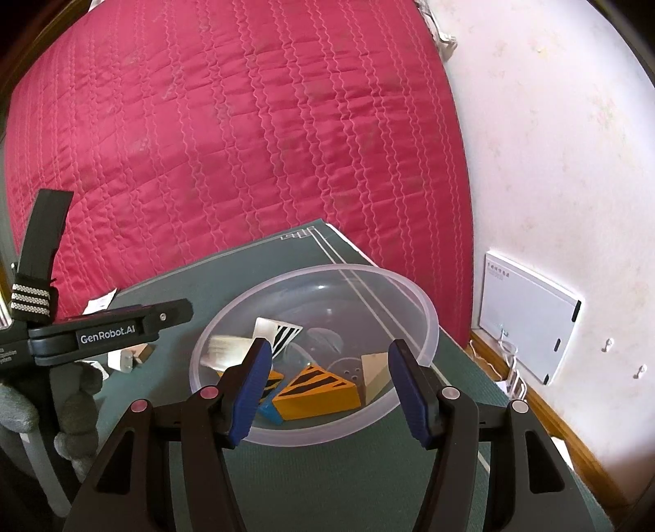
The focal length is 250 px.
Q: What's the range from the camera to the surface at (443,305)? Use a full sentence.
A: The surface at (443,305) lies at roughly 84.5 cm from the camera.
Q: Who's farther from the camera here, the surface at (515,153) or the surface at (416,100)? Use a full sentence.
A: Of the surface at (515,153) and the surface at (416,100), the more remote from the camera is the surface at (416,100).
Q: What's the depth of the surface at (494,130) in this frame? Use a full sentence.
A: The surface at (494,130) lies at roughly 52.2 cm from the camera.
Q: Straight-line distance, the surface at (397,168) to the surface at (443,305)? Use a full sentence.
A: The Euclidean distance from the surface at (397,168) to the surface at (443,305) measures 50.7 cm.
